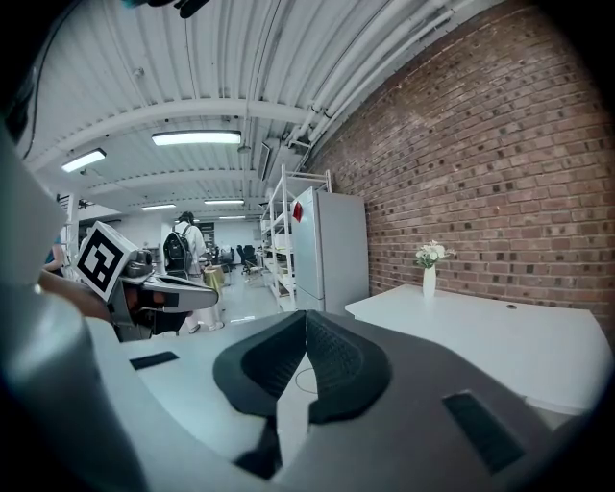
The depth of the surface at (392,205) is 1.07 meters.
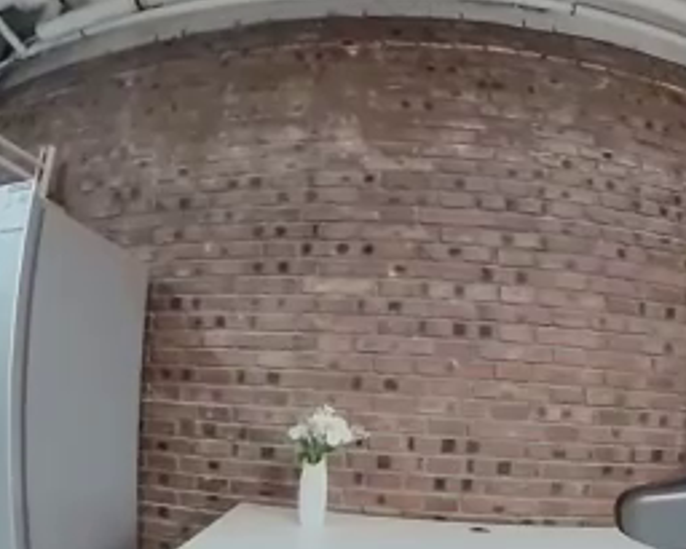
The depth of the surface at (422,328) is 1.22 meters.
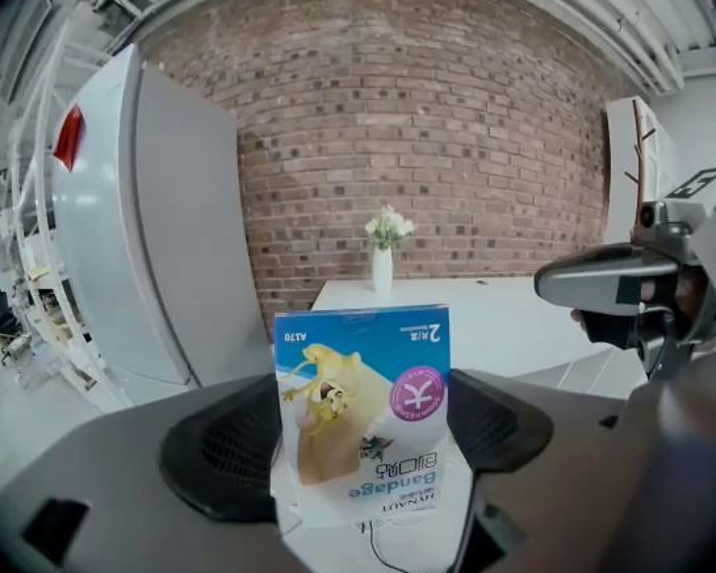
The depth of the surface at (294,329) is 0.08 meters.
